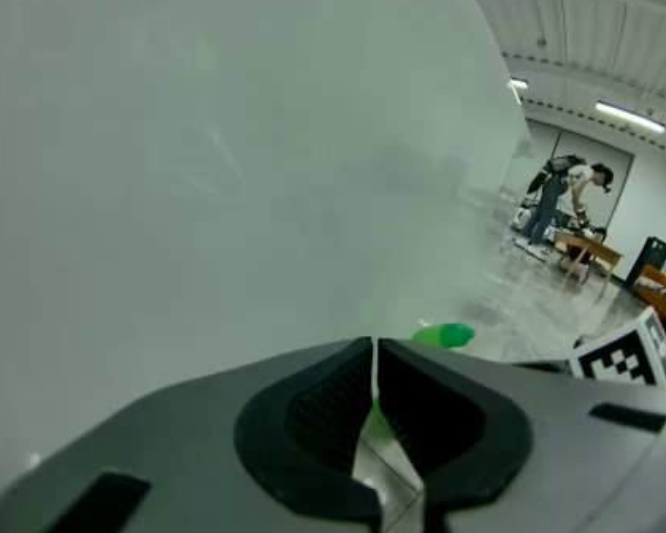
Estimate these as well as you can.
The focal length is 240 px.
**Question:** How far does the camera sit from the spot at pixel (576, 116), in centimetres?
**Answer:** 284.3 centimetres.

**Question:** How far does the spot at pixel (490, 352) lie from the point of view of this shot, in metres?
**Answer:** 0.625 metres.

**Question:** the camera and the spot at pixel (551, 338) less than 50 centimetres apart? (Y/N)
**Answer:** N.

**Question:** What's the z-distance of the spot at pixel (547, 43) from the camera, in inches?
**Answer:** 64.1 inches.

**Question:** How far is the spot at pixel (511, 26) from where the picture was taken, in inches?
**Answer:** 67.7 inches.

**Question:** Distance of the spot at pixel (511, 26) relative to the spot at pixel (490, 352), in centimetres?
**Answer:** 419.8 centimetres.

